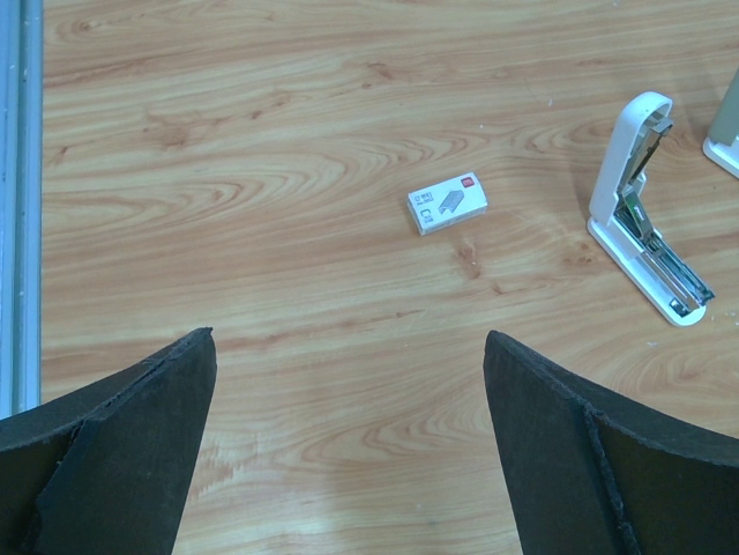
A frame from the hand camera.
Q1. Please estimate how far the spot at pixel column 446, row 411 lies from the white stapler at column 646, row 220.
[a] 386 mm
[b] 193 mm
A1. [b]

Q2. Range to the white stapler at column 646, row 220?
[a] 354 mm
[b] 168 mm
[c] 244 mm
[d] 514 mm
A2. [a]

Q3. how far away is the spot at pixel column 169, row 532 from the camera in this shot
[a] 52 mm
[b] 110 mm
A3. [b]

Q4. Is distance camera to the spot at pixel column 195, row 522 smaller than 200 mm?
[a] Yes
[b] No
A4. [b]

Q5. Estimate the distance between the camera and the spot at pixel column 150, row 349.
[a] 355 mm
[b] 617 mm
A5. [a]

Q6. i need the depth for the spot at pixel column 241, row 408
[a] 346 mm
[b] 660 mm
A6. [a]

